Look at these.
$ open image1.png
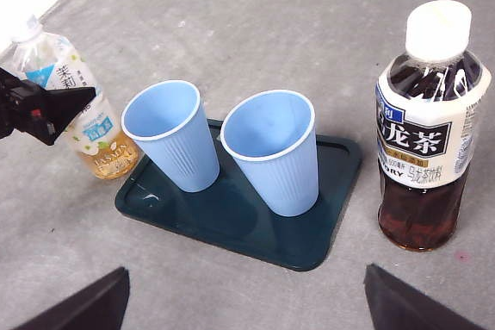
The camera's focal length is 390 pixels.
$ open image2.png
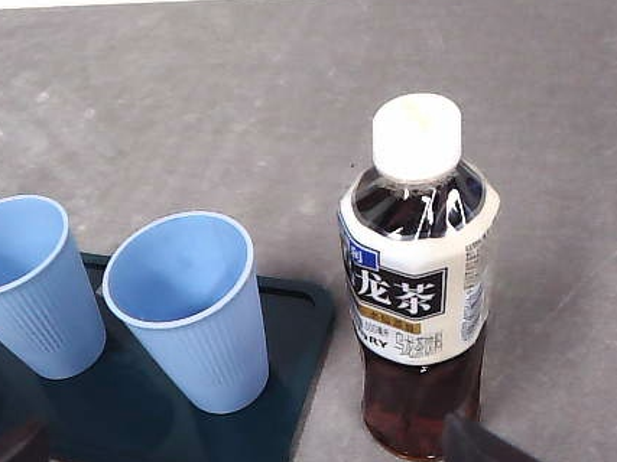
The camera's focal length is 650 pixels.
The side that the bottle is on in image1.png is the right.
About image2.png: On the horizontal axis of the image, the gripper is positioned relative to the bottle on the left.
